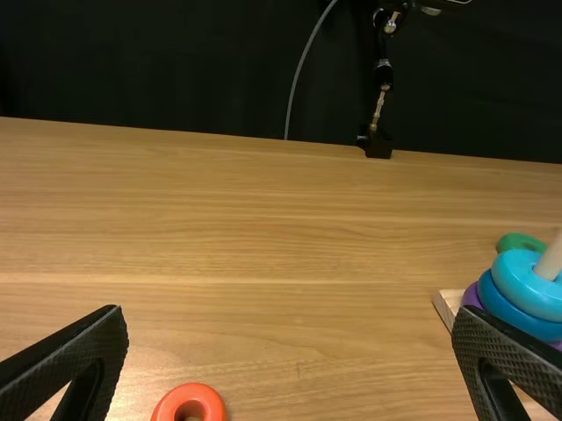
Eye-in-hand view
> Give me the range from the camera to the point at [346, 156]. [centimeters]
Depth: 59.7 cm.
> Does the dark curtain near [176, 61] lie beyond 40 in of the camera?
no
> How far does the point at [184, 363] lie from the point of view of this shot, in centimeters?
Its depth is about 23.8 cm.
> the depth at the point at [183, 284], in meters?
Looks like 0.300 m.
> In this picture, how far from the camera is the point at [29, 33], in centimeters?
I'd estimate 54.7 cm.
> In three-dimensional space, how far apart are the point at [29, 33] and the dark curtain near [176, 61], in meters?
approx 0.230 m
